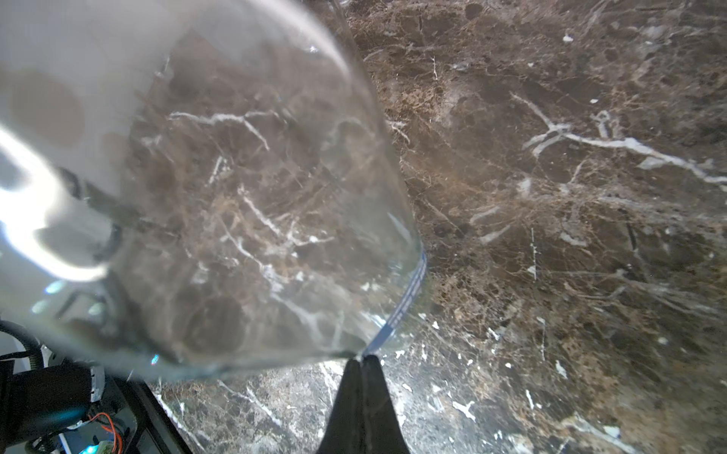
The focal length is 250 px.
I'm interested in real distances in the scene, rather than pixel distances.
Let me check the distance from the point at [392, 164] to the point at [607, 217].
around 16.0 cm
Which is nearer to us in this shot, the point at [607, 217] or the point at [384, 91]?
the point at [607, 217]
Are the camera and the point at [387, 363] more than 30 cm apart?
nope
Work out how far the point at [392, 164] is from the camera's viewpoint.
around 23.8 cm
